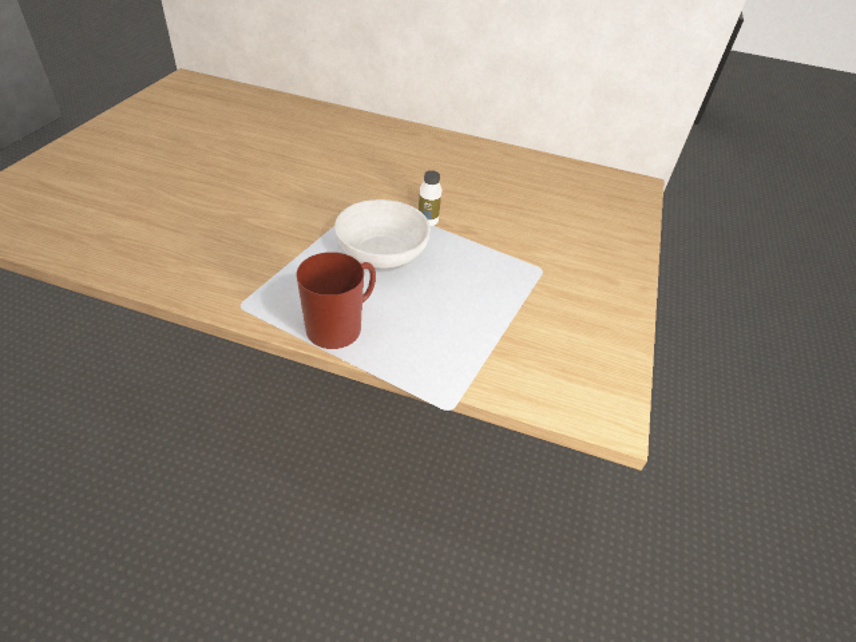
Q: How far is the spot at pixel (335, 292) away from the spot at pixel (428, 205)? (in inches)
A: 11.6
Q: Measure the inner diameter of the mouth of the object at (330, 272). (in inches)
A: 3.8
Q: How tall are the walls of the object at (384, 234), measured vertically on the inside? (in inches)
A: 2.2
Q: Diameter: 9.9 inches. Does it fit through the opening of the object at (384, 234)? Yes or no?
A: no
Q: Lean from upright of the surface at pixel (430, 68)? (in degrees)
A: 0
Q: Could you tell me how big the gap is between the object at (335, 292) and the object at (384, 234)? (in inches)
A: 2.0
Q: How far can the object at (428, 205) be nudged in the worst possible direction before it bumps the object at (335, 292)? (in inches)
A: 9.8
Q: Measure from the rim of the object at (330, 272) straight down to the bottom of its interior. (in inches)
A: 4.4
